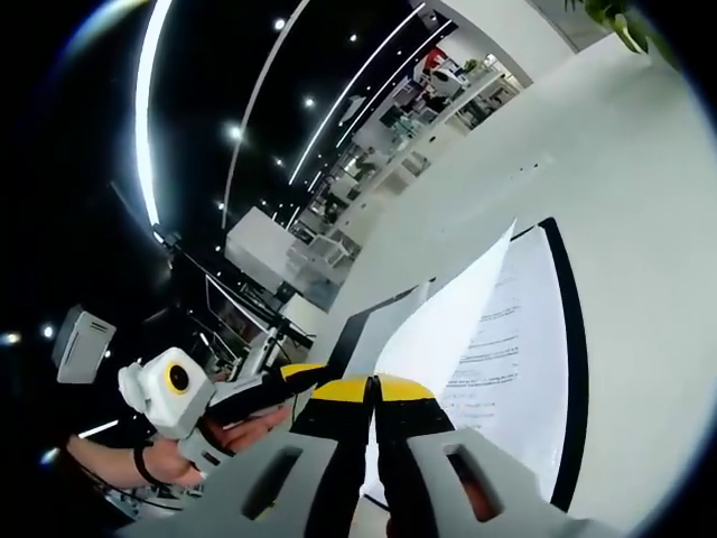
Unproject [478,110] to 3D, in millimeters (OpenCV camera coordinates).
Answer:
(1888, -2770, 2970)

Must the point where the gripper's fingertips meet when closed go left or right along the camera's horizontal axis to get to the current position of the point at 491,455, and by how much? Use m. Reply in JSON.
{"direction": "right", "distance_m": 0.031}

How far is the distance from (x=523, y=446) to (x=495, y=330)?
0.391 ft

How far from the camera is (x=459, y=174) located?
0.574m

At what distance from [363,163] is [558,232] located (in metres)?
4.942

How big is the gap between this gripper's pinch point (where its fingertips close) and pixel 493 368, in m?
0.120

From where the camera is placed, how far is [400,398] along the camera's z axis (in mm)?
85

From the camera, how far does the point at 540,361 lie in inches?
5.44

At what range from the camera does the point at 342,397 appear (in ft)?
0.268

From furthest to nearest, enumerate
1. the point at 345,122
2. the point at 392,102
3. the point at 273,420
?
the point at 345,122 > the point at 392,102 > the point at 273,420

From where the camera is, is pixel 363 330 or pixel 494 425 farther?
pixel 363 330

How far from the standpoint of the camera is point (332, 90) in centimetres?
361.6

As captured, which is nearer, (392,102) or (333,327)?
(333,327)

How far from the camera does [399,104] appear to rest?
3958mm

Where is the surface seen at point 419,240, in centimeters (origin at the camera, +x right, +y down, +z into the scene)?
(12.1, -7.8, 53.5)

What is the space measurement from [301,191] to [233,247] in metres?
2.018

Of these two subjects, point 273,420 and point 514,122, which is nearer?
point 273,420

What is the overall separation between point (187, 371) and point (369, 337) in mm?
330

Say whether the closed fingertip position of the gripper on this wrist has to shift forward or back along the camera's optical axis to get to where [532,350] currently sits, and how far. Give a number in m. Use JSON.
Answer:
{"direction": "forward", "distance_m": 0.026}

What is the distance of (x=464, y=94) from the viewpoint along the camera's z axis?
6.617 feet

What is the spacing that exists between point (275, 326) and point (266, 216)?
4.659 metres

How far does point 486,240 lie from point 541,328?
7.30 inches

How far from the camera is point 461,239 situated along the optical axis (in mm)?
379

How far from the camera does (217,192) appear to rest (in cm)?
326.9

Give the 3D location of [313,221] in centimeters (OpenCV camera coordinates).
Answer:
(-114.1, -110.9, 481.5)

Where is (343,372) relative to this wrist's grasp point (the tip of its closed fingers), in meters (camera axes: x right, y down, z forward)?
(-0.050, 0.127, 0.299)

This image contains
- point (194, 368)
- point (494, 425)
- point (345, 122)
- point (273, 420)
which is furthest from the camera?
point (345, 122)
